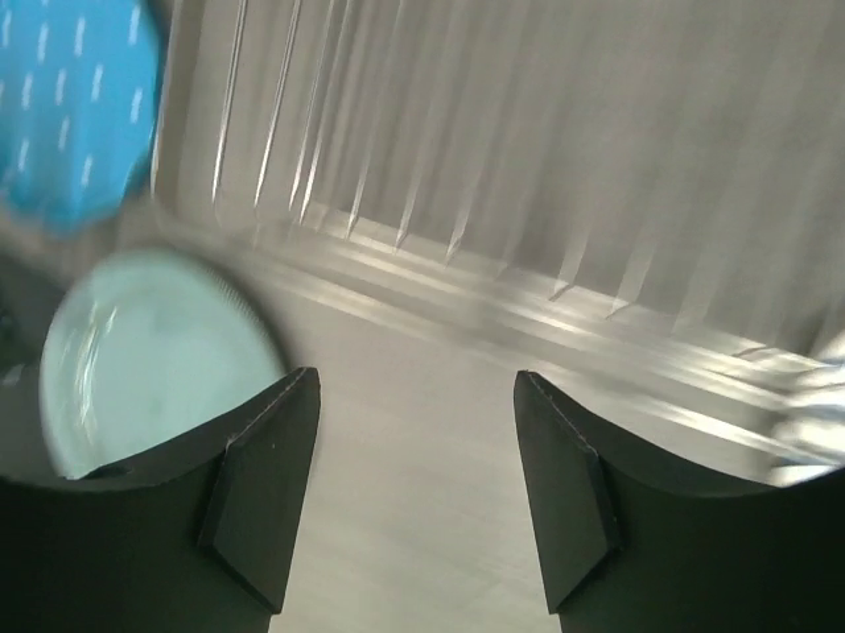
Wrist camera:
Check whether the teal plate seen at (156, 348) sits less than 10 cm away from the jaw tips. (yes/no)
no
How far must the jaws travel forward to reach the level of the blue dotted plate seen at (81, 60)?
27.8 cm
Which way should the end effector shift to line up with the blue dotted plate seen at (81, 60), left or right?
left
